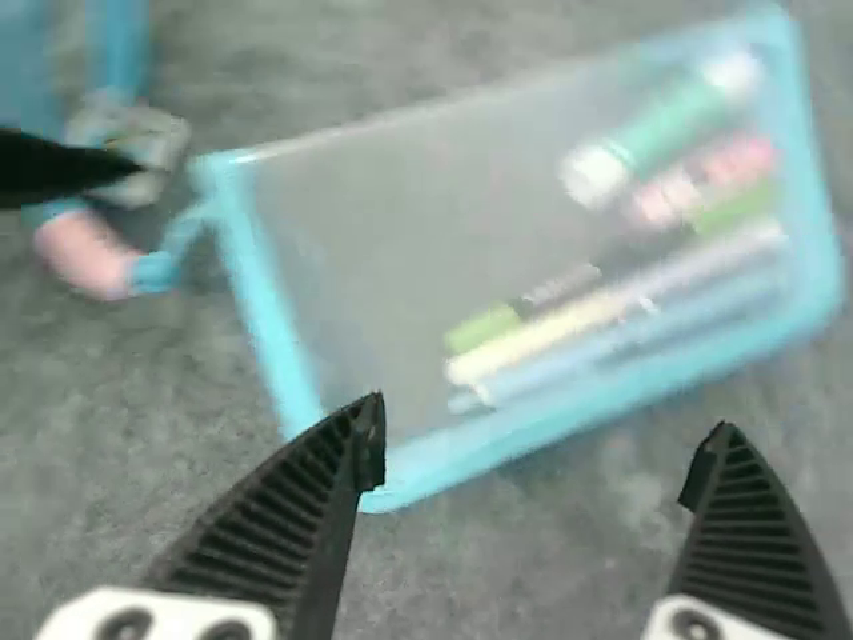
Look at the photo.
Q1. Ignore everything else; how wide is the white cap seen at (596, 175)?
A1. It's about 2.2 cm across.

